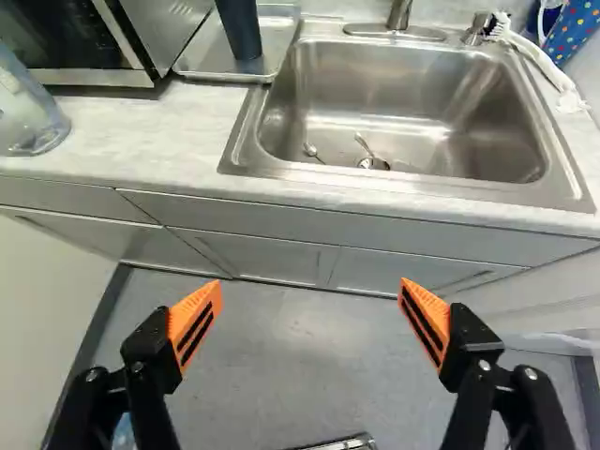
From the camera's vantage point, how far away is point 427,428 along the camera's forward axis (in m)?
0.929

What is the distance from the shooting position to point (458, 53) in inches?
21.45

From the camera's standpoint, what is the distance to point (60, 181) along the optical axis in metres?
0.417

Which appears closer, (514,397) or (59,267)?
(514,397)

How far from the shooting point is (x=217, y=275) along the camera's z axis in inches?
44.76

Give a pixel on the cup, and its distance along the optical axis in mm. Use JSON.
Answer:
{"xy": [242, 30], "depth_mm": 468}

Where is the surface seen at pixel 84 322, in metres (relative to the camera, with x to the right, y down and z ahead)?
(-1.042, 0.420, 1.020)

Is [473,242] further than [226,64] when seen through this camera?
No

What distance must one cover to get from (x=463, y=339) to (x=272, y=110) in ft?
1.715

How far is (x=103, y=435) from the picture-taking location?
8.9 centimetres

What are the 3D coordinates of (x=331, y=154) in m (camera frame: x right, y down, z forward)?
(0.071, -0.242, 0.686)

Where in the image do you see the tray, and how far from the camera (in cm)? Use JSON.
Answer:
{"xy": [200, 62], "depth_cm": 50.6}

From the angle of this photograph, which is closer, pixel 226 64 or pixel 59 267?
pixel 226 64

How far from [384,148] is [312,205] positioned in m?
0.445

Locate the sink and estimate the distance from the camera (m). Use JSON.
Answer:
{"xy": [393, 184], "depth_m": 0.371}

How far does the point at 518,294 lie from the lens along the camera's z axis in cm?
58.0

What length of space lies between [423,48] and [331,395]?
1265 mm

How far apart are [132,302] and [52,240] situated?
1.468 ft

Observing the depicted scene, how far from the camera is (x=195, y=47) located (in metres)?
0.521

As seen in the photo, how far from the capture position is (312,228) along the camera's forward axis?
1.496 ft
